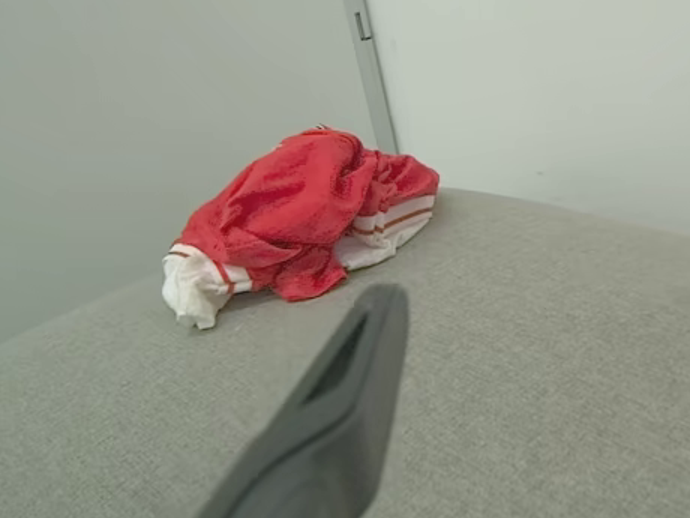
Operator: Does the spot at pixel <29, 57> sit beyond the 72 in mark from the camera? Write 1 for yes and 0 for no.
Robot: 0
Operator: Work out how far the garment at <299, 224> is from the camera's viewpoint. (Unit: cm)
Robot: 47.9 cm.
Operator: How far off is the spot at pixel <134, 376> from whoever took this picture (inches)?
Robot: 17.8 in.
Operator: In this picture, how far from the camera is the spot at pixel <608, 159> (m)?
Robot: 0.739 m.
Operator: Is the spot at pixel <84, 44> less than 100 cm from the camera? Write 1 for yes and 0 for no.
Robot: 1
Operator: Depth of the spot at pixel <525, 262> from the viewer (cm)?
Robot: 46.7 cm.
